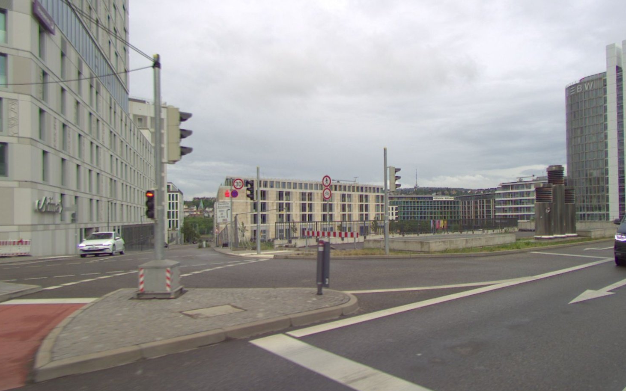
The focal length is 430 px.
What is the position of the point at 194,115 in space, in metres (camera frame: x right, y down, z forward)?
(-2.08, -1.35, 7.46)

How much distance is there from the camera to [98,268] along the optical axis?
561 inches

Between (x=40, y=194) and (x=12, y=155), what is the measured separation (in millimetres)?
3351

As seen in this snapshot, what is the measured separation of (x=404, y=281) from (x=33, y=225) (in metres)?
29.1

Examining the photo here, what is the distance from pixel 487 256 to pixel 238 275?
31.3ft

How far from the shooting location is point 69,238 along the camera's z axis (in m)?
36.4

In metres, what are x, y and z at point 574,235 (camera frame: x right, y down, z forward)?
(15.58, 2.30, 25.61)

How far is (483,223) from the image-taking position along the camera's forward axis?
37.2 meters

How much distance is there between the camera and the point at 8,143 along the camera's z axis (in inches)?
1106

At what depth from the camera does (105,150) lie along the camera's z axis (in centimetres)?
5054

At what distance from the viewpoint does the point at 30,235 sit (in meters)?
28.6

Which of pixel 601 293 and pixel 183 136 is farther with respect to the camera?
pixel 601 293

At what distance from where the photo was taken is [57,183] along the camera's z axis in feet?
111

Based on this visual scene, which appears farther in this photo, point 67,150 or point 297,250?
point 67,150

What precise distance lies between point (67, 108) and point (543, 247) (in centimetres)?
3737

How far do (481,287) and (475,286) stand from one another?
0.11 meters

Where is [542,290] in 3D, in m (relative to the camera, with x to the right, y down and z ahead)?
(4.58, 1.84, 8.53)

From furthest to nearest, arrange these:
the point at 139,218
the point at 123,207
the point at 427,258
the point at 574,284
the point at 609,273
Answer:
the point at 139,218
the point at 123,207
the point at 427,258
the point at 609,273
the point at 574,284

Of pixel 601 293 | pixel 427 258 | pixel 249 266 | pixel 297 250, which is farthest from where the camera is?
pixel 297 250

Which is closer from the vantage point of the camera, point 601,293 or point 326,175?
point 601,293

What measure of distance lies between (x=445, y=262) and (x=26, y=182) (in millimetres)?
28393

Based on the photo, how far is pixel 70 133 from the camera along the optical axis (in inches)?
1470

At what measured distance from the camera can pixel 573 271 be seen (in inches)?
455
